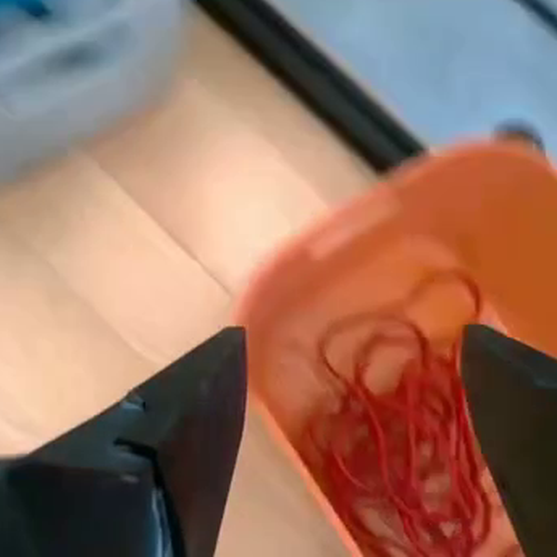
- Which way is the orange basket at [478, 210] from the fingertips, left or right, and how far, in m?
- 0.068 m to the right
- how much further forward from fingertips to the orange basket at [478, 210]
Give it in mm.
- 130 mm
